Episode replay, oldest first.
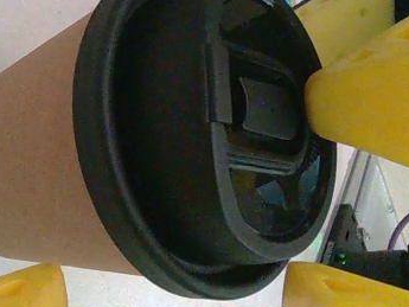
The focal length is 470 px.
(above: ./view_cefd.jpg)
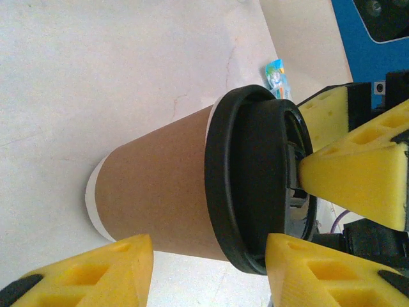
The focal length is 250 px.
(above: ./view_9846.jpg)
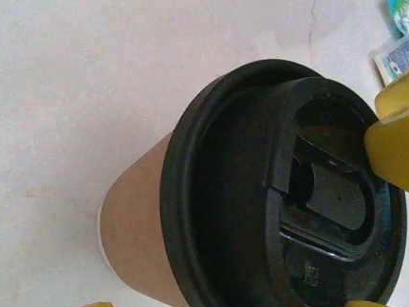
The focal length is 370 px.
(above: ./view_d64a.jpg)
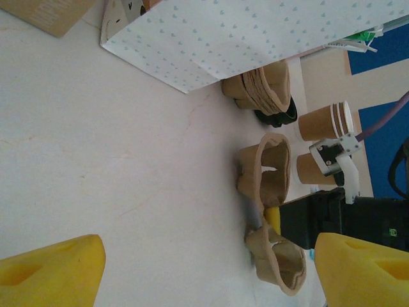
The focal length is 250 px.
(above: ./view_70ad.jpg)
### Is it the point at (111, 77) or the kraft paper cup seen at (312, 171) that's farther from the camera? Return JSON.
{"value": "kraft paper cup seen at (312, 171)"}

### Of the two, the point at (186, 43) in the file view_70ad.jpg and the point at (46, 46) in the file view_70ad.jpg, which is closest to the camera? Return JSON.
{"value": "point at (46, 46) in the file view_70ad.jpg"}

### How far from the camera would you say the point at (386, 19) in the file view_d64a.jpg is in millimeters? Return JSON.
{"value_mm": 392}

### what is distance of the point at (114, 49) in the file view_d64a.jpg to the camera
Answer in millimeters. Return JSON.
{"value_mm": 196}

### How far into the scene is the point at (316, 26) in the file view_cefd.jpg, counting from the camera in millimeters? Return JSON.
{"value_mm": 162}

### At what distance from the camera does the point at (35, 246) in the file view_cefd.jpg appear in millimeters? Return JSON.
{"value_mm": 122}

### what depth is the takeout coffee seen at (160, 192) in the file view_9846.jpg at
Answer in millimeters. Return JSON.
{"value_mm": 106}

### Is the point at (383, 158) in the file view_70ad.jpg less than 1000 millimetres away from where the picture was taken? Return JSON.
{"value": true}

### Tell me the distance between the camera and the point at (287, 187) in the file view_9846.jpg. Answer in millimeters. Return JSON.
{"value_mm": 88}

